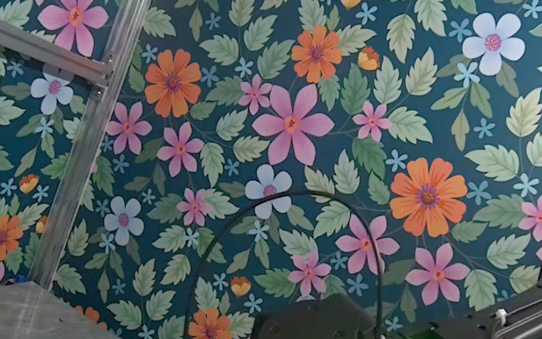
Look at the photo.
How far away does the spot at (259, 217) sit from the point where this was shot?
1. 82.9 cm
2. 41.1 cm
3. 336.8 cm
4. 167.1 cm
1
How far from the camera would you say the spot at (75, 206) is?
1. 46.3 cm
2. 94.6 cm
2
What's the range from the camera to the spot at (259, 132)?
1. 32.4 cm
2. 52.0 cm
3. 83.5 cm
3
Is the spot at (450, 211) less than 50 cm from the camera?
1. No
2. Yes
1
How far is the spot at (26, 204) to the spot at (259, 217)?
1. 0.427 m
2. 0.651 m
1
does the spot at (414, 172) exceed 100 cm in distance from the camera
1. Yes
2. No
2
